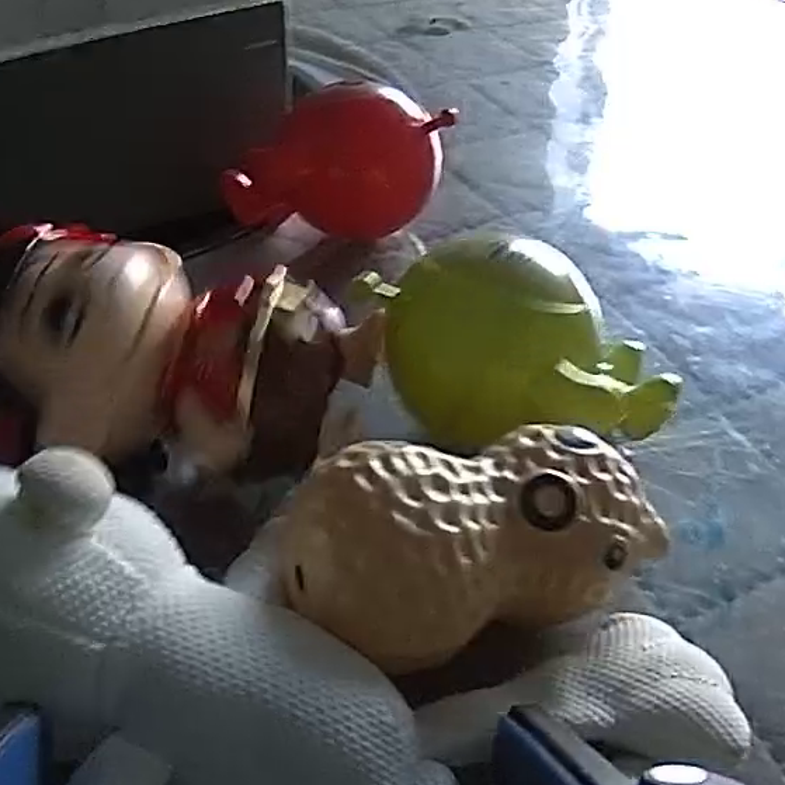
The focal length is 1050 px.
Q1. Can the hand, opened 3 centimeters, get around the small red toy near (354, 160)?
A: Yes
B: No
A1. B

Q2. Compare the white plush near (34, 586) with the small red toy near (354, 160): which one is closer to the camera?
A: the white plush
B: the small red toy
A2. A

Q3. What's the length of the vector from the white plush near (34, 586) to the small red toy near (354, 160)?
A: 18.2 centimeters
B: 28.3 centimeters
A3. A

